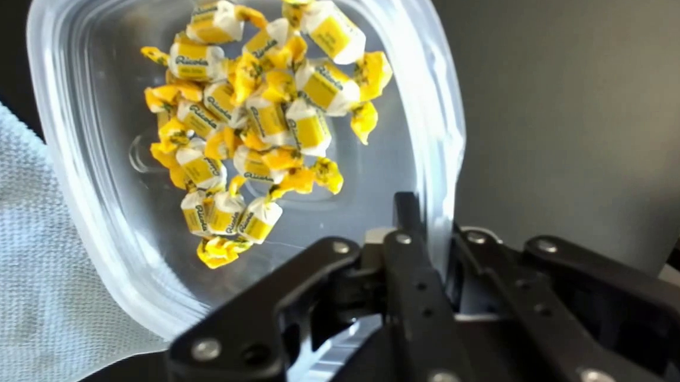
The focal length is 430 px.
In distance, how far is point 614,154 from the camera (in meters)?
0.356

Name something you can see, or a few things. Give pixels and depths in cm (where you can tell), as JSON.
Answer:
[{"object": "towel", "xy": [12, 236], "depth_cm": 29.5}, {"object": "bowl", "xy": [366, 178]}]

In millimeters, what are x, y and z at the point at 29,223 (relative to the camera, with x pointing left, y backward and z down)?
(208, -291, 22)

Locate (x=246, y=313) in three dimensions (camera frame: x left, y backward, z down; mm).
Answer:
(21, -98, 28)

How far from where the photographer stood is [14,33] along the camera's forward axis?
0.803ft

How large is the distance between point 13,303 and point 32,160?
0.126 metres

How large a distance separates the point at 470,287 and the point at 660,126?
0.327m

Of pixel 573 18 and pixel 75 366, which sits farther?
pixel 75 366

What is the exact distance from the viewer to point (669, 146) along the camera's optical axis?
0.361 metres

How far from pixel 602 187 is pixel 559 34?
0.486 feet

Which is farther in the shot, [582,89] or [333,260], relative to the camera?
[582,89]

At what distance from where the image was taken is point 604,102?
13.01 inches

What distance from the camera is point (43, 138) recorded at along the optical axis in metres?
0.274

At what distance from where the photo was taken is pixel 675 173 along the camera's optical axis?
37.7cm

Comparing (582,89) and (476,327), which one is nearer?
(476,327)

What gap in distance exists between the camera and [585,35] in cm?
30.0

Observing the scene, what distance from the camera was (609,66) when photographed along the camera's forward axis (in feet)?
1.036
